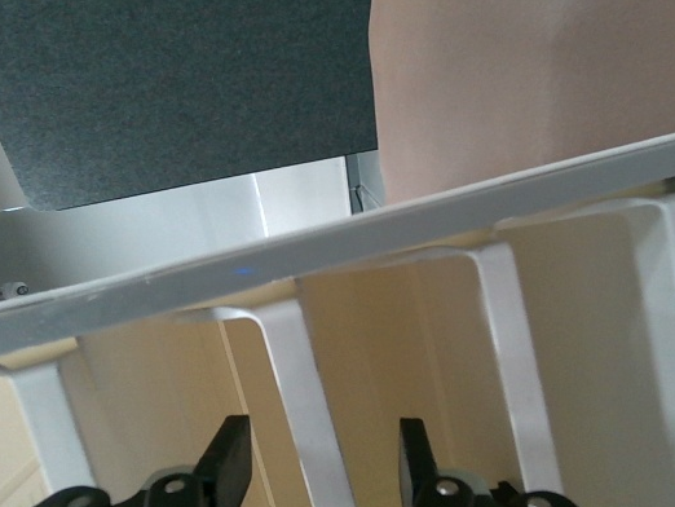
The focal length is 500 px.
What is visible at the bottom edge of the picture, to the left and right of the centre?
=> Black gripper fingers with metal screws
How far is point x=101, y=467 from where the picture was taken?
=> 14.1 centimeters
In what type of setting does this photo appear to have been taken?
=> An indoor setting
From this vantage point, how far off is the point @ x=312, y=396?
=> 13.9 centimeters
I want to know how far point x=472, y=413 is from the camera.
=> 18.2 centimeters
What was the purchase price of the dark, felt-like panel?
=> The price of the panel cannot be determined from the photo.
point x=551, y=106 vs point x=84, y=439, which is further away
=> point x=551, y=106
